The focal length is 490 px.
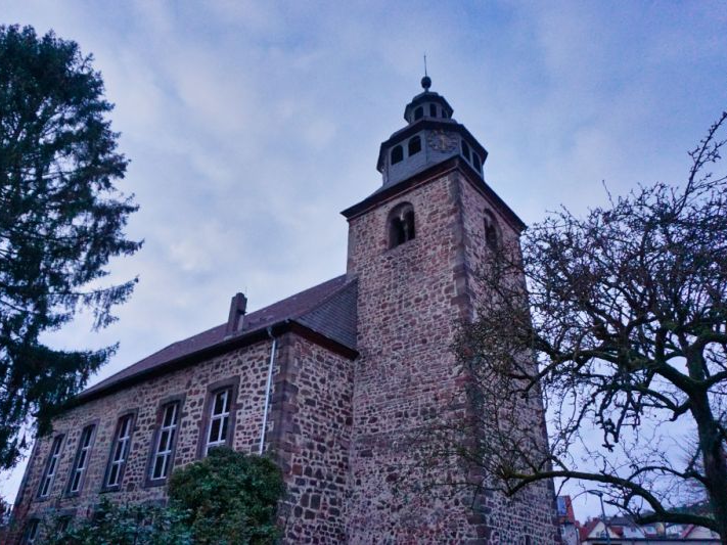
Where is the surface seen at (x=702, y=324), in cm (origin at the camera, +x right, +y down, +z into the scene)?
(364, 56, 537)

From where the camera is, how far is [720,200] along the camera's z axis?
554 cm

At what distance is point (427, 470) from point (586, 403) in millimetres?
5044

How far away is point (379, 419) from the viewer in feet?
37.1

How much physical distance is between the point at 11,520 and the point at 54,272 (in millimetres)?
4533

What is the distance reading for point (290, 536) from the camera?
9.21 metres

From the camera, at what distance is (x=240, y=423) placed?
421 inches

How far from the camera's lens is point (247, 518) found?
26.5 ft

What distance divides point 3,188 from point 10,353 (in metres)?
3.13

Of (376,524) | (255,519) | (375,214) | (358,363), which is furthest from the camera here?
(375,214)

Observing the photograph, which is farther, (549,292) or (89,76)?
(89,76)

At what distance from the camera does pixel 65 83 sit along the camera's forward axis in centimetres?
1071

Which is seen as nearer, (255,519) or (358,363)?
(255,519)

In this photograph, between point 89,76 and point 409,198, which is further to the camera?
point 409,198

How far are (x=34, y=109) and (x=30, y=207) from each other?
247 centimetres

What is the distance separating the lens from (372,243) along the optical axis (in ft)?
47.4

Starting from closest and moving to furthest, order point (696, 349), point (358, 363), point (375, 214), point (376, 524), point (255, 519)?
point (696, 349) → point (255, 519) → point (376, 524) → point (358, 363) → point (375, 214)

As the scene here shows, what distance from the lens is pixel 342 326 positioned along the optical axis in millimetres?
12778

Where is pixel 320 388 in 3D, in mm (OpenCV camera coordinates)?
(-991, 2655, 11258)

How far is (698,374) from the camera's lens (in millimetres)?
5749

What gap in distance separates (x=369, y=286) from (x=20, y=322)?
8122mm

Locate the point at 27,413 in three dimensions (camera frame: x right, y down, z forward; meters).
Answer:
(-6.26, 2.62, 8.95)

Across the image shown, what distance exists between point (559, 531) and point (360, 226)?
9.44m
